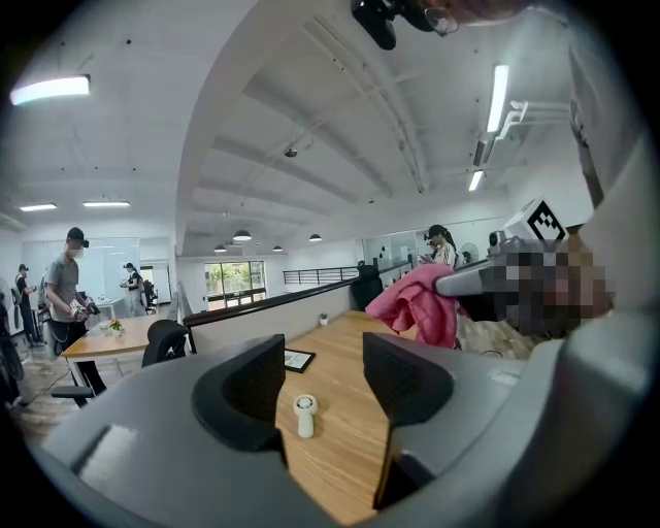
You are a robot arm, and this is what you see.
Q: Figure out the depth difference between the point at (435, 188) and the closer point at (399, 149)
(Unit: m) Number only.
A: 1.93
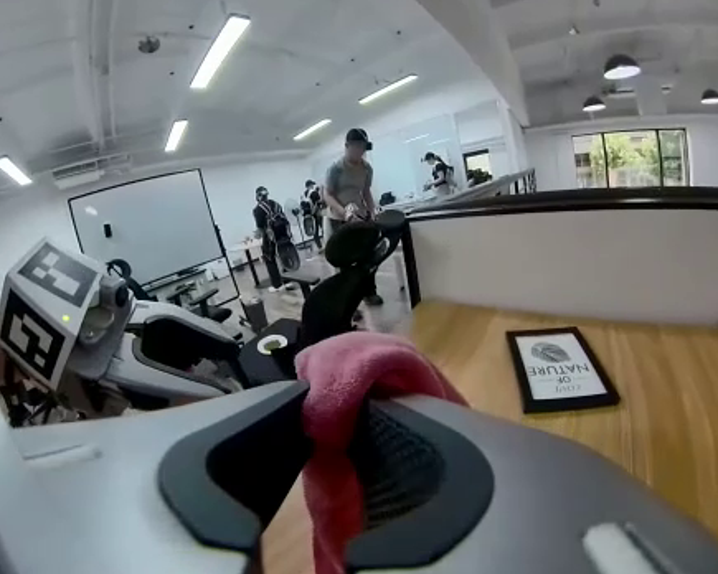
Q: Figure out the depth difference between the point at (299, 98) and the closer point at (434, 334)
(Unit: m) Number only.
A: 3.94
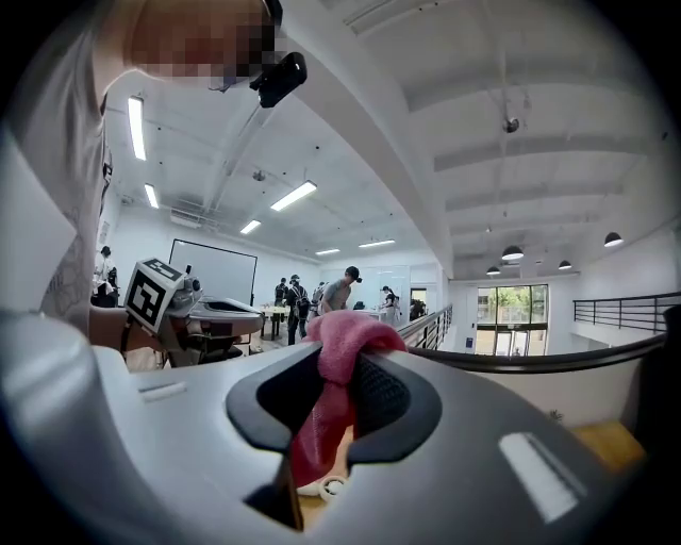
Q: Figure out the depth difference between the point at (355, 214) and the closer point at (397, 155)
(Unit: m) Number only.
A: 3.87
